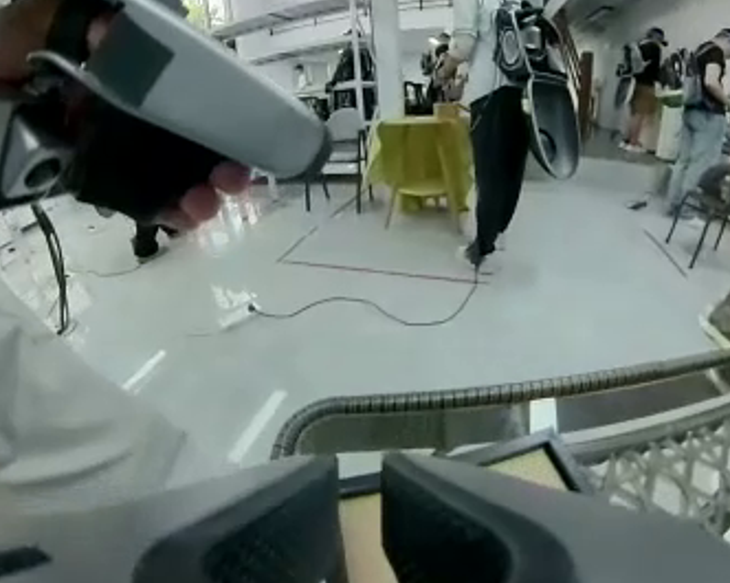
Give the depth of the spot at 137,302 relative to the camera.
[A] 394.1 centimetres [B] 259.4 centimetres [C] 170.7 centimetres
C

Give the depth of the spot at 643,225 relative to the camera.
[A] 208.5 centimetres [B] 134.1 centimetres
A

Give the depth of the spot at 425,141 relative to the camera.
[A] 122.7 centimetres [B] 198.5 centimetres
B

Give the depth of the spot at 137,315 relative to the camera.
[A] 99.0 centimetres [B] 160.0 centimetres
B

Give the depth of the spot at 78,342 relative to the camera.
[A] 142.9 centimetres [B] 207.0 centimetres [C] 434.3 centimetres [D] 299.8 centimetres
A

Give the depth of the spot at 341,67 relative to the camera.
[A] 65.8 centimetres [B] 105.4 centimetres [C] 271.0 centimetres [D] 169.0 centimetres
C

